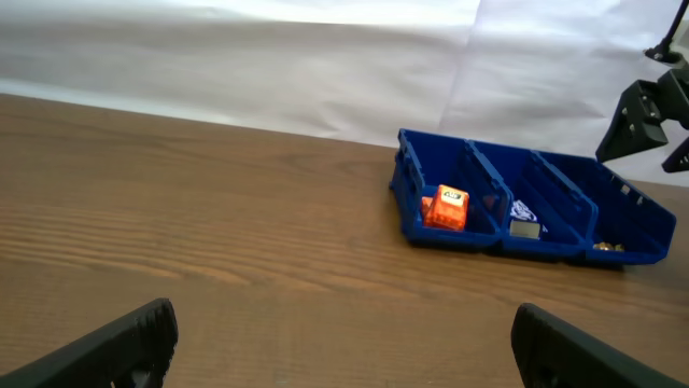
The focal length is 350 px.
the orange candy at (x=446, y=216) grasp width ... 1.6 in.
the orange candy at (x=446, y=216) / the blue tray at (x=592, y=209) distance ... 6.3 in.
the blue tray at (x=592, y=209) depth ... 14.9 in.
